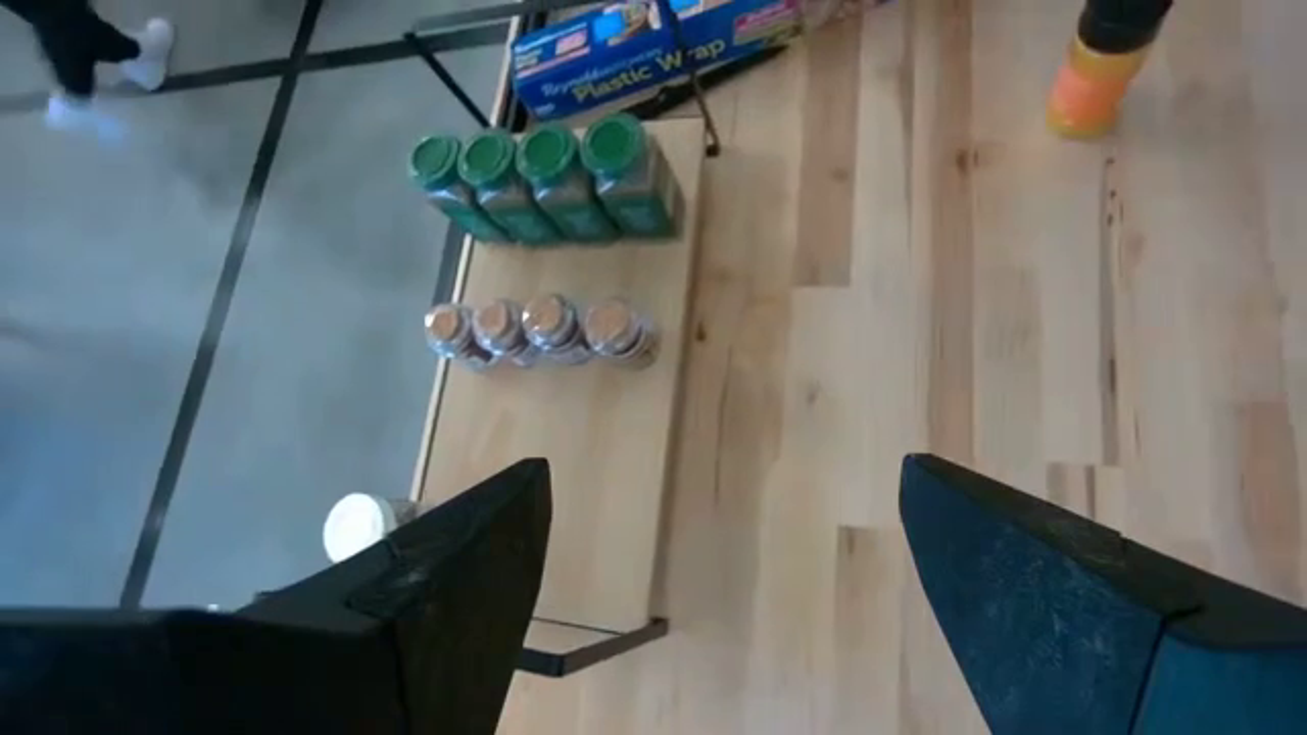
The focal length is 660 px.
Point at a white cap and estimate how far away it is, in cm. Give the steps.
Position in the image: (360, 519)
Opposite edges: (324, 538), (390, 505)
Size in the image = √((390 - 324)² + (538 - 505)²) = 74 px
Physical size ≈ 4.6 cm
Distance from the camera = focal length · physical size / size in the image = 660 · 4.6 / 74 = 41.0 cm
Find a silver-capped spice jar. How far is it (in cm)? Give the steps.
Position in the image: (619, 329)
Opposite edges: (620, 299), (620, 364)
Size in the image = 364 - 299 = 65 px
Physical size ≈ 4.6 cm
Distance from the camera = focal length · physical size / size in the image = 660 · 4.6 / 65 = 46.7 cm
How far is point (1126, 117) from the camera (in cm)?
48.3
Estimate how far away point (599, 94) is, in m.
0.621
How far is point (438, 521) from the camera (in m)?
0.080
